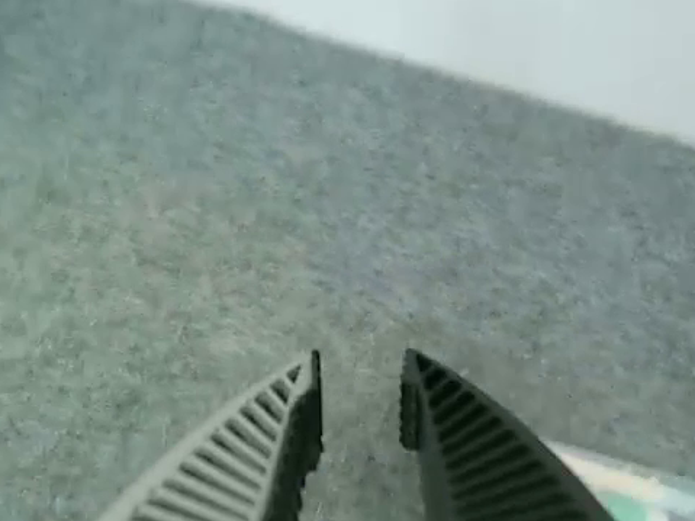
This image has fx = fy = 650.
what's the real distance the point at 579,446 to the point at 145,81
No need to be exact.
About 0.33 meters.
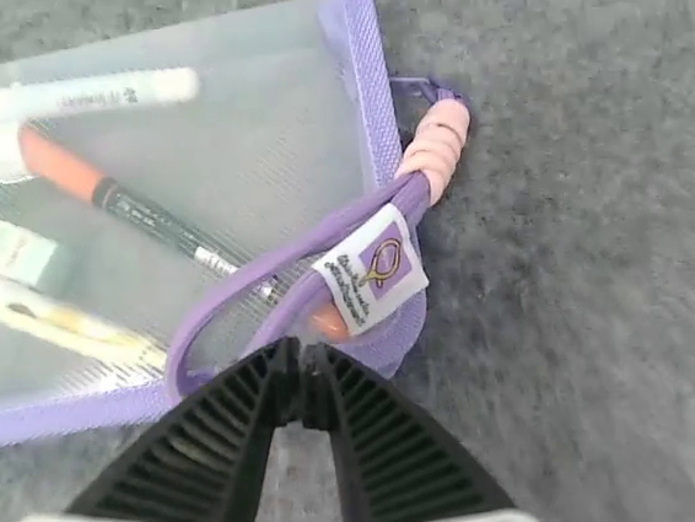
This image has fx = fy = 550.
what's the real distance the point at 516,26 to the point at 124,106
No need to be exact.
About 0.15 meters.
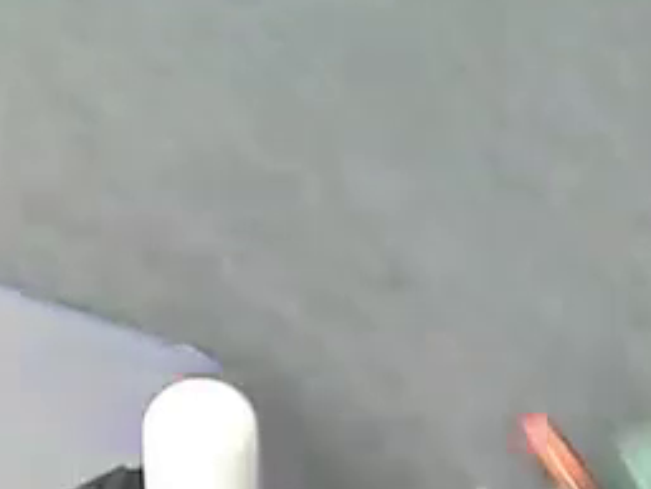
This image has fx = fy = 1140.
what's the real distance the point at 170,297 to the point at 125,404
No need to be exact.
About 0.04 meters.
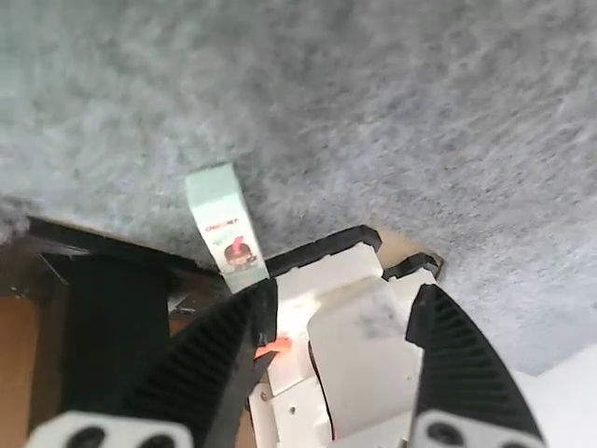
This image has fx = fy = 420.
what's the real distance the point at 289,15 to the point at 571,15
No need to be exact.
About 0.09 meters.
